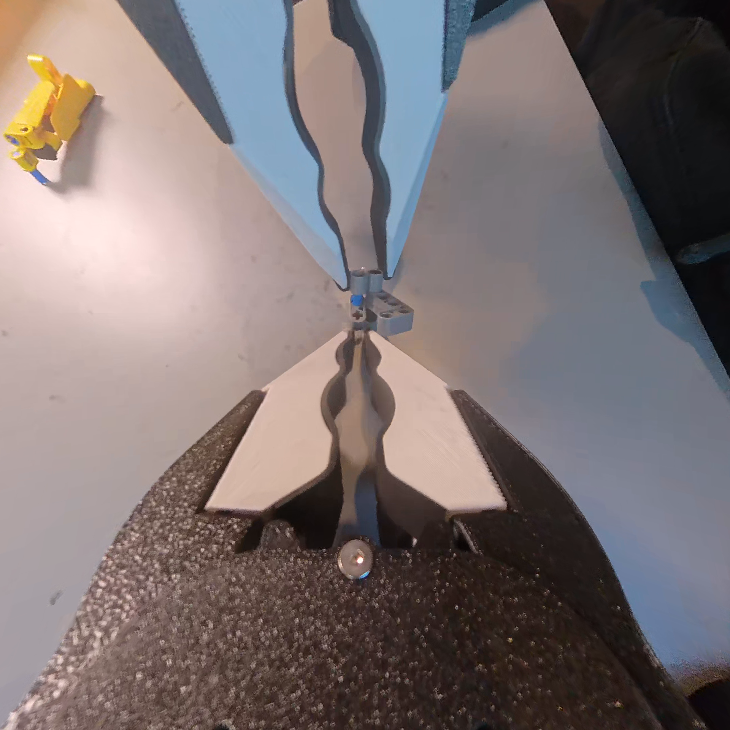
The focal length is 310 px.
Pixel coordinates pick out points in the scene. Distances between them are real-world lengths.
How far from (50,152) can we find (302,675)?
0.872 ft

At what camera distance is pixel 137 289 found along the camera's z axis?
0.163m

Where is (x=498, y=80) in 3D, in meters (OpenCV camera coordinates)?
(0.085, -0.182, 0.196)

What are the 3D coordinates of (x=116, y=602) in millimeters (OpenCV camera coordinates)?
(-41, 39, 50)

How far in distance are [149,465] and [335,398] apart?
0.341 ft

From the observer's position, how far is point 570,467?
13.9 cm

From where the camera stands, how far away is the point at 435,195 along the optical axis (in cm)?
17.6

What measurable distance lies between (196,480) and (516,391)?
0.450 ft

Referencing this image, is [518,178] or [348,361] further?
[518,178]

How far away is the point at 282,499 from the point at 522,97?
0.860ft

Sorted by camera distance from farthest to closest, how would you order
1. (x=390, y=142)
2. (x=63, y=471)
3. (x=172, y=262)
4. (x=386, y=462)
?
(x=172, y=262), (x=63, y=471), (x=390, y=142), (x=386, y=462)

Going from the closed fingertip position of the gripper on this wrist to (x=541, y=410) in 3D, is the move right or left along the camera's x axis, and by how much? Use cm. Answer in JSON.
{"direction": "right", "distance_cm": 8.4}

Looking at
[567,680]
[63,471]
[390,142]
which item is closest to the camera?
[567,680]

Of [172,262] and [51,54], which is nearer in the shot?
[172,262]

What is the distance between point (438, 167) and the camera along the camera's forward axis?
0.593 ft

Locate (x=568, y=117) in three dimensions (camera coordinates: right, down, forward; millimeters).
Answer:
(125, -152, 189)

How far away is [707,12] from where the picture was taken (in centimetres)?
15.3

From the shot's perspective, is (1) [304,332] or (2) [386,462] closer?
(2) [386,462]

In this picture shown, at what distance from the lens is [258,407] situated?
0.090m

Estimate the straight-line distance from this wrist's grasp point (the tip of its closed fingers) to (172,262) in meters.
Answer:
0.114

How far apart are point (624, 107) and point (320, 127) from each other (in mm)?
174

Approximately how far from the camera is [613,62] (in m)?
0.183

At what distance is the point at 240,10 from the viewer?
0.073 metres

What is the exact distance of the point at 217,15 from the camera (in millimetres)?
73

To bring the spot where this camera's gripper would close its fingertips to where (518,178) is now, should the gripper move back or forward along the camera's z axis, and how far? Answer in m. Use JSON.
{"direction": "forward", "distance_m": 0.025}

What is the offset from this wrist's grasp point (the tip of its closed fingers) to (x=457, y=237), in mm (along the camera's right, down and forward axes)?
(51, -56, 17)

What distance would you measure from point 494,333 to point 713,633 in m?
0.148
